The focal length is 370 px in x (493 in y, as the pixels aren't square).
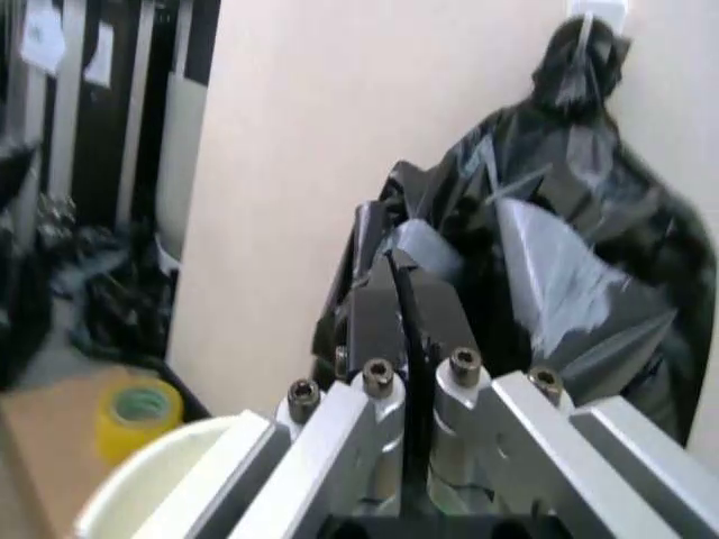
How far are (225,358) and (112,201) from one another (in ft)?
2.228

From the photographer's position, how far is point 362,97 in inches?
19.79

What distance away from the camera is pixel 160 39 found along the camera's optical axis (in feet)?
3.385

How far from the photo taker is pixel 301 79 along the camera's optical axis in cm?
56.3

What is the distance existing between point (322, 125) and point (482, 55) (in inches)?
9.17

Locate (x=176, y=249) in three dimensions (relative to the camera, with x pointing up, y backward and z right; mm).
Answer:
(51, -1091, -537)

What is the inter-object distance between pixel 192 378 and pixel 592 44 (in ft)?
2.458

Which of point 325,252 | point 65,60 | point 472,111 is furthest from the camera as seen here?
point 65,60

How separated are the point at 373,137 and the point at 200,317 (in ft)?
1.461

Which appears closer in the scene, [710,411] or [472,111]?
[710,411]

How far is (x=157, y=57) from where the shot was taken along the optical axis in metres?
1.044

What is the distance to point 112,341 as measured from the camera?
32.10 inches

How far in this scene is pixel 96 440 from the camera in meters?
0.558

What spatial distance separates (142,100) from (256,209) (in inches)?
26.78

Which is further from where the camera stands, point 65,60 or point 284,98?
point 65,60

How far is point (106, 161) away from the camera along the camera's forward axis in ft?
3.413

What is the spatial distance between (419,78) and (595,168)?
227 millimetres

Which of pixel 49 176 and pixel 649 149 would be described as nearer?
pixel 649 149

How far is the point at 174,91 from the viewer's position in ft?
3.385

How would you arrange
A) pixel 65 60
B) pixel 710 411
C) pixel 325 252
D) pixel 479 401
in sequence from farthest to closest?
pixel 65 60 → pixel 325 252 → pixel 710 411 → pixel 479 401

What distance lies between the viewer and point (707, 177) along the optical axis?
0.311m

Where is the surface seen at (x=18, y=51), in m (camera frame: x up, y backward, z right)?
(0.426, -0.925, -0.863)

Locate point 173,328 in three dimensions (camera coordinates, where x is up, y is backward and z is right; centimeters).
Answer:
(-8.9, -76.9, -38.6)
